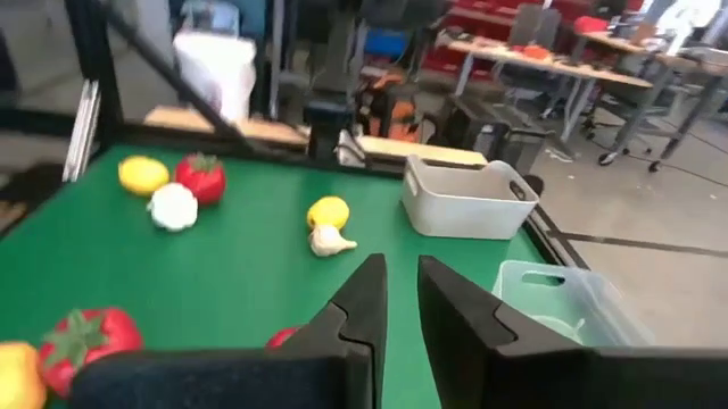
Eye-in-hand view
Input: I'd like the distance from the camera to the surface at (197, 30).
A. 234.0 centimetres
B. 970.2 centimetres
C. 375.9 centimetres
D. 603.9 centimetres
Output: A
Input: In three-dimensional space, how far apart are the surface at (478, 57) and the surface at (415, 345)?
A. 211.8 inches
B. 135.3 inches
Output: B
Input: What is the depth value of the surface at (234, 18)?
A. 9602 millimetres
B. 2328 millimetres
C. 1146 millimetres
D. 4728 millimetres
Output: B
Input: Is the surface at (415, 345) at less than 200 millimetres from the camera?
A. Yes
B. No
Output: B
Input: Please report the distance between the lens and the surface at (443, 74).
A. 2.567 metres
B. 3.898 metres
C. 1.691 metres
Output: B
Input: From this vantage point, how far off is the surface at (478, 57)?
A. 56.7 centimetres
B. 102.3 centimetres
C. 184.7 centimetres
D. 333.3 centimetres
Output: D
